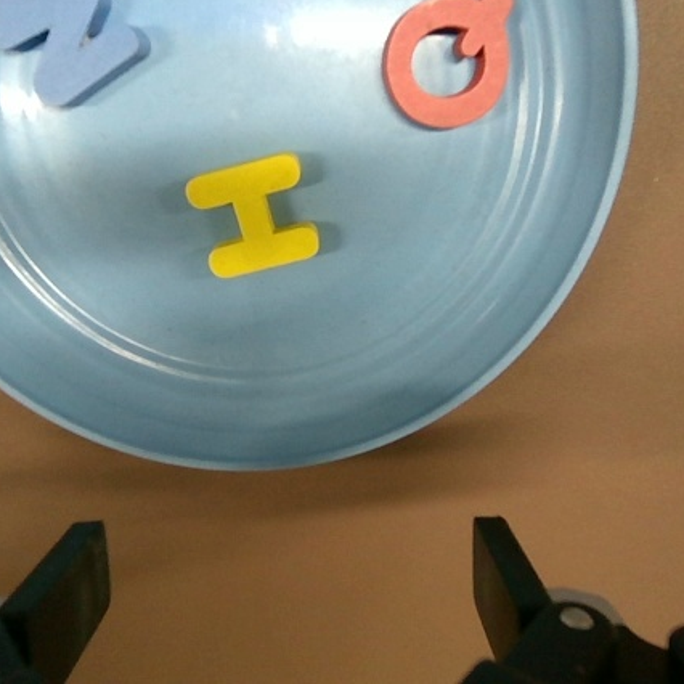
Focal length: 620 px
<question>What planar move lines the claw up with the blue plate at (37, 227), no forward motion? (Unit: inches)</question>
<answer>Left 2.9 inches / up 3.1 inches.</answer>
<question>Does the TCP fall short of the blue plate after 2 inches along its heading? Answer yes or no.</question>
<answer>No.</answer>
